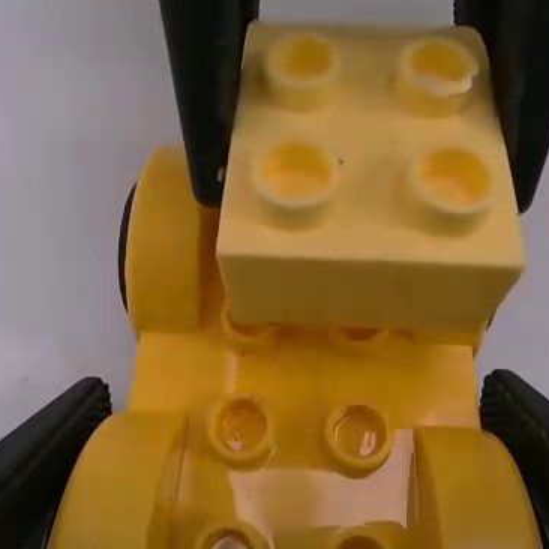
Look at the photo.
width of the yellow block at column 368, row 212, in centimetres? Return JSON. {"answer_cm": 3.2}
